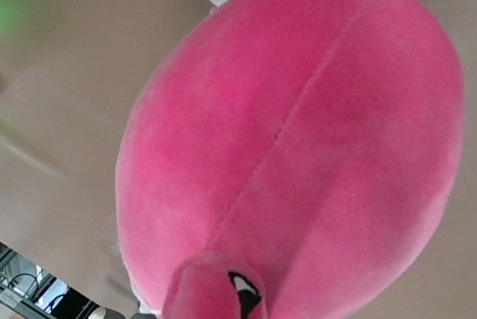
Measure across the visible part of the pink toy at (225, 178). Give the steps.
Real size ≈ 11.4 cm
Endpoints: (139, 99), (364, 304)
Apparent size = √((364 - 139)² + (304 - 99)²) = 304 px
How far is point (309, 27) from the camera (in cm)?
15.9
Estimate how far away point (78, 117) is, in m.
0.777
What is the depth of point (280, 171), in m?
0.153
